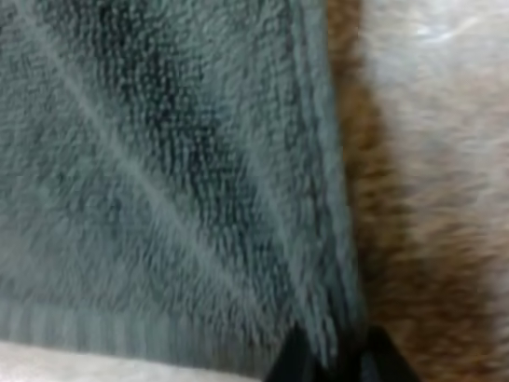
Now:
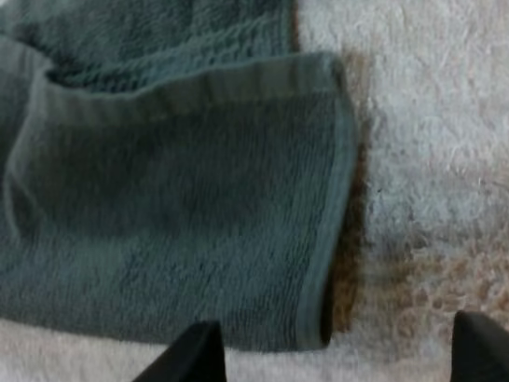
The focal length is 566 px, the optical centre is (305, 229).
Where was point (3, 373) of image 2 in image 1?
out of view
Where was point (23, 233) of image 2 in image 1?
out of view
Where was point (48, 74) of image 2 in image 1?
out of view
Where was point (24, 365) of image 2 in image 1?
out of view
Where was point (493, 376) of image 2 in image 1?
on the gripper
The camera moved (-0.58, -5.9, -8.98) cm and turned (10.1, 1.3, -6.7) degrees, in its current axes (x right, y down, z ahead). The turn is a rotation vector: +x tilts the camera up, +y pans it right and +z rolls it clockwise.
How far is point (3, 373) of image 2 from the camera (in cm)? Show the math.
In image 1: out of view, so can't triangulate
Depth by eye ≈ 26.9 cm
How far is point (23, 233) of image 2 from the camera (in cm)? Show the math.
In image 1: out of view, so can't triangulate
Depth by eye ≈ 23.3 cm
